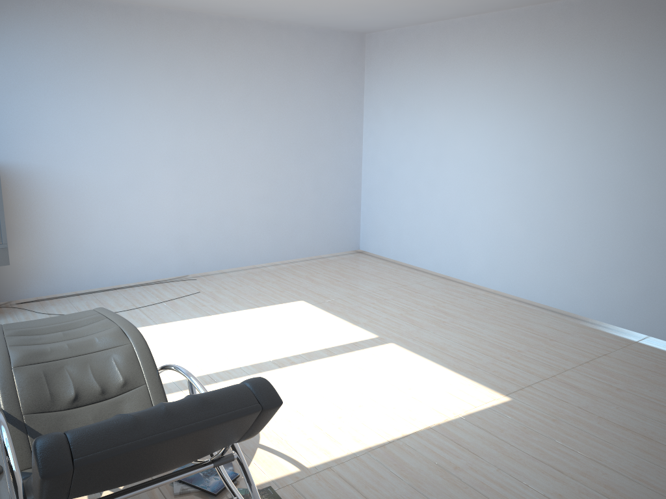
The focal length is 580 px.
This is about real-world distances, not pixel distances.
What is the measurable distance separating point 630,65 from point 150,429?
4.87 m

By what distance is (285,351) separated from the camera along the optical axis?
15.2 feet

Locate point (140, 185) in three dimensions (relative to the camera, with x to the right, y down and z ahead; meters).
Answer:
(-2.06, -0.69, 6.19)

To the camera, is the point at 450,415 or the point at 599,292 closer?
the point at 450,415

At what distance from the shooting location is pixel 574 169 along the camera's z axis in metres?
5.39

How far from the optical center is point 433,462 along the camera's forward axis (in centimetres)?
316

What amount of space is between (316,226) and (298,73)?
1.96 m

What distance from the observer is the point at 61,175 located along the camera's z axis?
5.72 meters

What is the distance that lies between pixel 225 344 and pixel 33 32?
11.2ft

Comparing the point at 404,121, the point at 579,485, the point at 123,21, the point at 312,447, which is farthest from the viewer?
the point at 404,121

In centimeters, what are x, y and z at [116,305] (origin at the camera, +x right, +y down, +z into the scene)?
(-214, 56, 570)

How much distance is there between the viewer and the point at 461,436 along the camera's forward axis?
3.43 m

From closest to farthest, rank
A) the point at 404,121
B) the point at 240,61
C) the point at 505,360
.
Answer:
1. the point at 505,360
2. the point at 240,61
3. the point at 404,121

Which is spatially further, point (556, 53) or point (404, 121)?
point (404, 121)

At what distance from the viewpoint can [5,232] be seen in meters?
5.16

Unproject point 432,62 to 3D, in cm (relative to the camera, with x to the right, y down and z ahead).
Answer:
(115, -216, 666)

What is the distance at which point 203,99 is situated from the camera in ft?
21.1

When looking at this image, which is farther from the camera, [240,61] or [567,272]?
[240,61]

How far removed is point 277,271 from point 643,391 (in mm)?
4242

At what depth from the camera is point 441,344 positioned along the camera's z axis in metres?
4.86

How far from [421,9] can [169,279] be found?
3986 mm

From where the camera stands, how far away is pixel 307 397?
3.89 meters

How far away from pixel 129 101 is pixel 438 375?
13.6 feet
